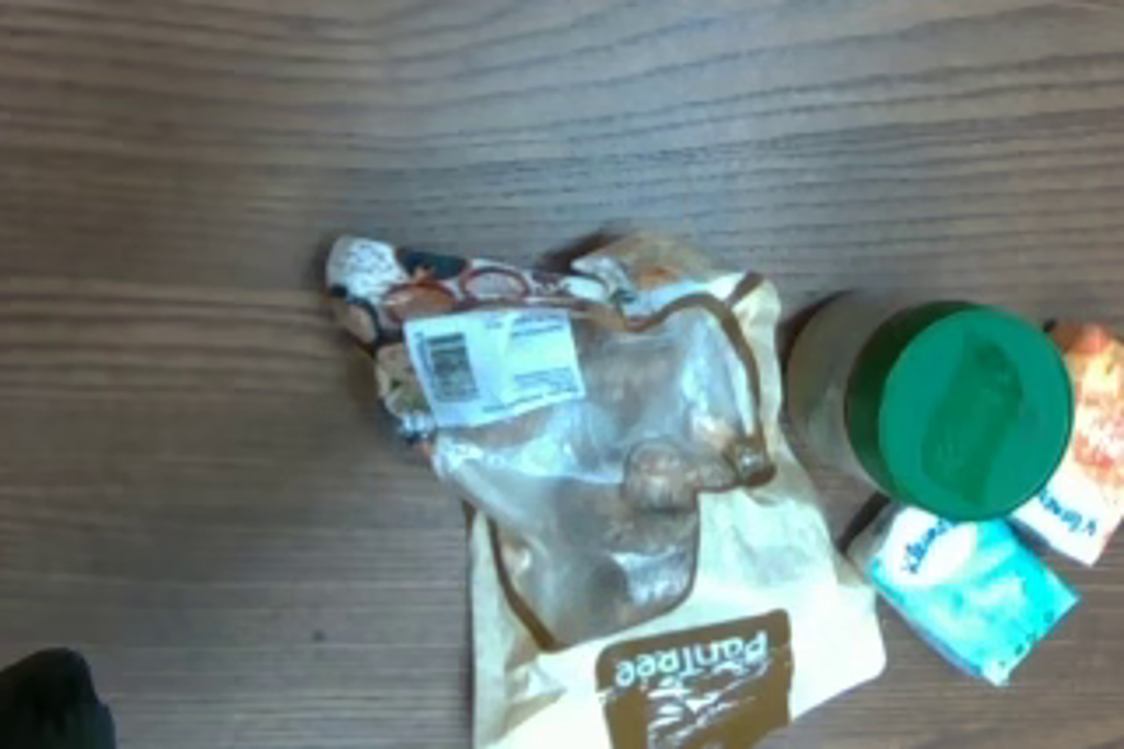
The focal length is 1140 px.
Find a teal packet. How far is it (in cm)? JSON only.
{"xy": [968, 582], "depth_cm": 40.7}
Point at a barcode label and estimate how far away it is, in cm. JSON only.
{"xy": [491, 355], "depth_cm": 34.6}
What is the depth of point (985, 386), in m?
0.341
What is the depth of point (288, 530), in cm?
37.7
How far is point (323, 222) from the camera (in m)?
0.371
